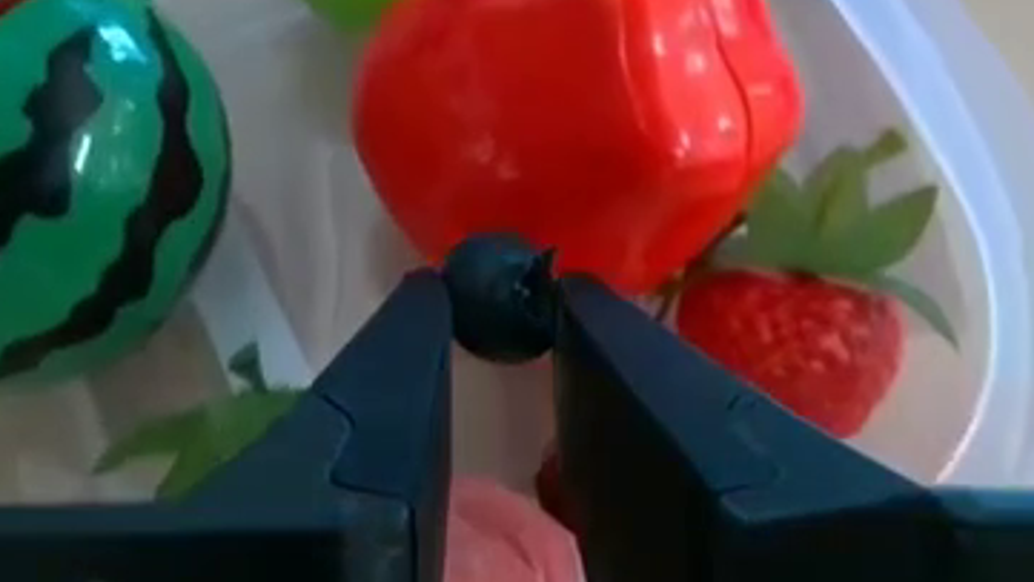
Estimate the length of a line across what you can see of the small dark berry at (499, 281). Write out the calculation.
Physical size: about 1.5 cm
Edge pixels: (490, 236), (517, 362)
Size in pixels = sqrt((517 - 490)^2 + (362 - 236)^2) = 129 px
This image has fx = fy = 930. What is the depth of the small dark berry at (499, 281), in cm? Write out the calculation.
Distance from the camera = focal length * physical size / size in pixels = 930 * 1.5 / 129 = 10.8 cm
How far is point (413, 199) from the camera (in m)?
0.13
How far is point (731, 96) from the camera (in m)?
0.11
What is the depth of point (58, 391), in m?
0.15
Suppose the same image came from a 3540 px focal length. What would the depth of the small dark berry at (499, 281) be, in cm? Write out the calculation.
Distance from the camera = focal length * physical size / size in pixels = 3540 * 1.5 / 129 = 41.2 cm
